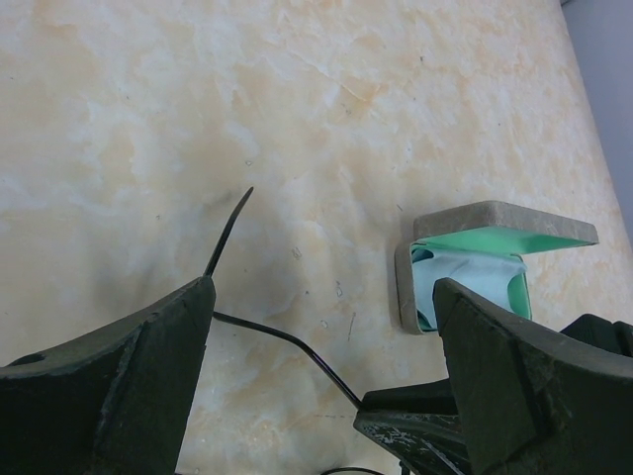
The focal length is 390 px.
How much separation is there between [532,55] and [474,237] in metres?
0.415

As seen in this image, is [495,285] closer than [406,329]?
No

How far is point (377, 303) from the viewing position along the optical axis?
0.269 meters

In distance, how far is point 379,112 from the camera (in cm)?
31.0

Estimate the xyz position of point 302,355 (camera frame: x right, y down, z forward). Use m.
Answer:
(-0.011, 0.069, 0.227)

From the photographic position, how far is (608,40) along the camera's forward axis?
64.3 cm

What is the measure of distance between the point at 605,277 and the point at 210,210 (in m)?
0.549

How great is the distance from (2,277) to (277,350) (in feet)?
0.430

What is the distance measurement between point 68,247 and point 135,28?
124 millimetres

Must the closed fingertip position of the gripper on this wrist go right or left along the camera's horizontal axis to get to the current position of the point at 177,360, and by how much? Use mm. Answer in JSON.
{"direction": "left", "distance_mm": 44}

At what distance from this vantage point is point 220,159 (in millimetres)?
221

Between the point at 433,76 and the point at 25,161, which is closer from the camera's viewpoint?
the point at 25,161

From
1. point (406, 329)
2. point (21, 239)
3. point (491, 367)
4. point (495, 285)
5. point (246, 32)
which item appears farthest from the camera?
point (495, 285)

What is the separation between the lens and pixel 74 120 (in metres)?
0.181

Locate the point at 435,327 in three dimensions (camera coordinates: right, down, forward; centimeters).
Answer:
(8.1, 6.3, 27.5)

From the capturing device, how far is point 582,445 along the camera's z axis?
6.5cm

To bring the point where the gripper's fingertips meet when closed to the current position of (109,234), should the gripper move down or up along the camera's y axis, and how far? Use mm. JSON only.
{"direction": "up", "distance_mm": 21}

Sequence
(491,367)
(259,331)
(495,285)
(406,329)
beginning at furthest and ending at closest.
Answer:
(495,285) → (406,329) → (259,331) → (491,367)

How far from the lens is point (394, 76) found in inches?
13.04

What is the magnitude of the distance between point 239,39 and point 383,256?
0.175 meters

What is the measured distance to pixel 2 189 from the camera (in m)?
0.160

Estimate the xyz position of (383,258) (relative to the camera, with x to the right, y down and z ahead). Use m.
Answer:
(0.045, 0.015, 0.281)

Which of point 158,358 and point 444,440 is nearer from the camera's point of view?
point 158,358

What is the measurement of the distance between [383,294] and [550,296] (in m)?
0.253

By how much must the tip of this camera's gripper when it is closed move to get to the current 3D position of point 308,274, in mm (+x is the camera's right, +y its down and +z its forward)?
(-9, 3, 91)

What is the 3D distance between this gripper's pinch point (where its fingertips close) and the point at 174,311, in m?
0.058

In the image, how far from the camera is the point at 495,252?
0.325 meters
